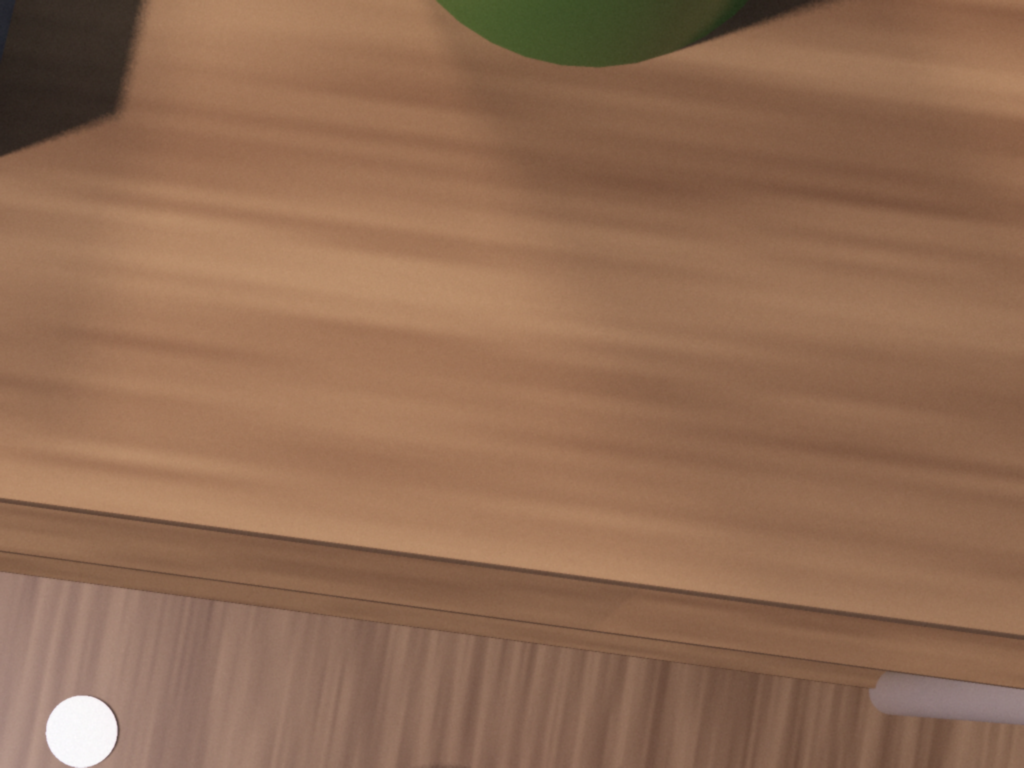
Q: Report the depth value at the coin at <82, 731>. Give it in cm.
A: approximately 89.0 centimeters
Q: The point at <173, 93> — depth? Give it in cm.
A: approximately 34.8 centimeters
Q: which is deeper the point at <58, 486> or the point at <559, 730>
A: the point at <559, 730>
Q: Which is further into the scene, the point at <107, 577> or the point at <588, 74>?
A: the point at <107, 577>
Q: Farther one, the point at <49, 517> or the point at <685, 449>?
A: the point at <49, 517>
